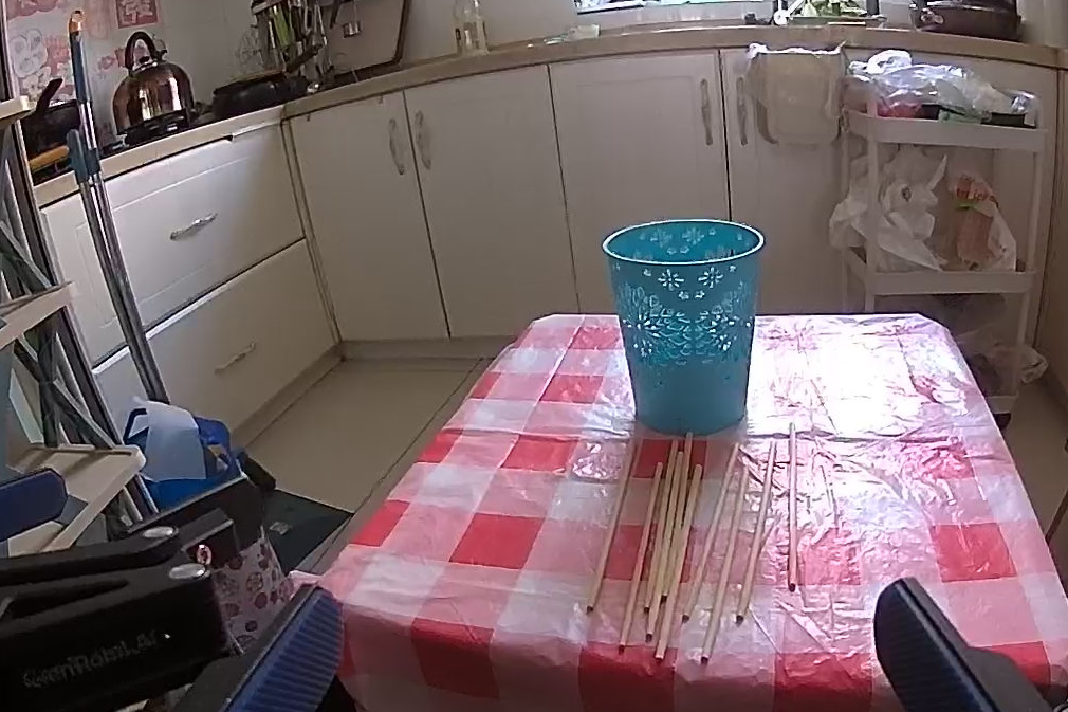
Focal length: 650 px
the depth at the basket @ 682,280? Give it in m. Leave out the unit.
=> 0.474
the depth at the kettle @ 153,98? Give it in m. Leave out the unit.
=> 1.249
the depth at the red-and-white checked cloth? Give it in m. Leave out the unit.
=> 0.369
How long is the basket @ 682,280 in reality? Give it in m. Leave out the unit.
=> 0.196
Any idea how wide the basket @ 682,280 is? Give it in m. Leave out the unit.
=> 0.107
